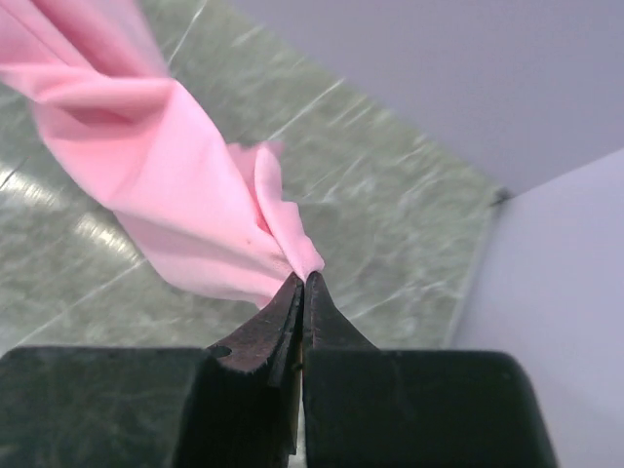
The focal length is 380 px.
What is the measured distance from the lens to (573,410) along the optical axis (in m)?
0.373

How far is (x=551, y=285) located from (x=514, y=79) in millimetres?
267

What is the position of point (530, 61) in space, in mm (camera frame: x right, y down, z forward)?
(255, -206, 459)

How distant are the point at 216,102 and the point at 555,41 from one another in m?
0.429

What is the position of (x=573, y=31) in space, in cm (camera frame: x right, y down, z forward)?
(27.4, -21.6, 40.9)

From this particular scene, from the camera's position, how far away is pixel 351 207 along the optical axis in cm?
56.8

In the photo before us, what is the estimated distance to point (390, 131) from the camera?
62.2cm

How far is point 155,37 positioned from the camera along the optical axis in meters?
0.542

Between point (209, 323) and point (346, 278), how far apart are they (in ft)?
0.630

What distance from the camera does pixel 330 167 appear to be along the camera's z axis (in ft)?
1.882

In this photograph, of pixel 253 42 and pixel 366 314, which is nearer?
pixel 366 314

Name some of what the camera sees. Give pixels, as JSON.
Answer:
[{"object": "shirt", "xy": [186, 205]}]

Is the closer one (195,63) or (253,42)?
(195,63)

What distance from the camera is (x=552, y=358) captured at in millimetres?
427

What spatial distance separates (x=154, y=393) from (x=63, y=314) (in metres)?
0.489

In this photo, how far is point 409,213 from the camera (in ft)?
1.953

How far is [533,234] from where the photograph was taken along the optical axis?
572mm

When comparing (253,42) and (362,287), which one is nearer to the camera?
(362,287)
